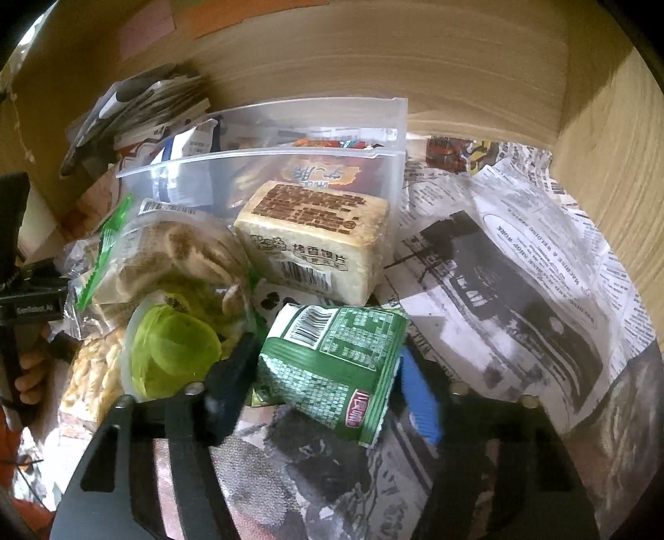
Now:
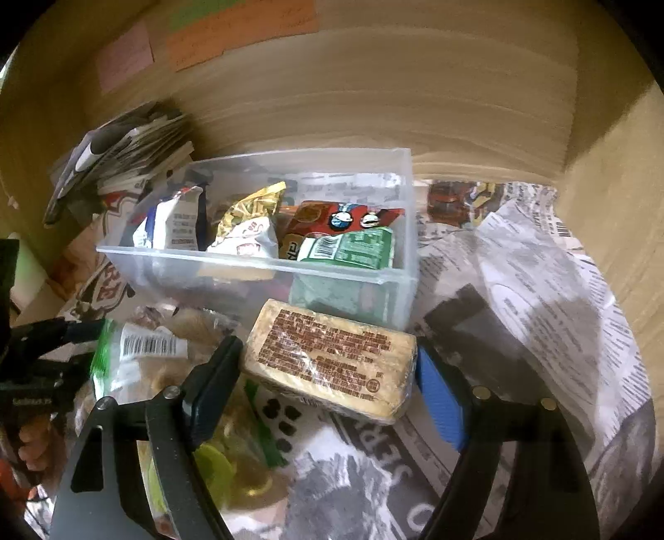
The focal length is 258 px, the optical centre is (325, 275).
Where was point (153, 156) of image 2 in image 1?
[173, 108]
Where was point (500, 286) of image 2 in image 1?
[493, 216]
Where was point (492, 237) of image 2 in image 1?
[487, 183]
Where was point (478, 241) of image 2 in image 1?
[473, 184]
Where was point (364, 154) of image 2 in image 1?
[366, 103]
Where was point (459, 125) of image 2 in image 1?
[455, 87]
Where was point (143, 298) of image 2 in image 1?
hidden
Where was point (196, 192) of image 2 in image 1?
[211, 124]
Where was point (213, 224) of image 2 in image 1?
hidden
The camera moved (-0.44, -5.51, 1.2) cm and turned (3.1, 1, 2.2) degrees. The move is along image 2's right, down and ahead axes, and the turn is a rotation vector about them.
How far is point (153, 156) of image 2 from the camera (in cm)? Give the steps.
In image 1: (173, 108)
Lens distortion: too large to triangulate
Depth by eye ≈ 23.2 cm
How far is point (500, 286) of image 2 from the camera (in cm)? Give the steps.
In image 1: (493, 216)
Lens distortion: too large to triangulate
Depth by eye ≈ 17.7 cm
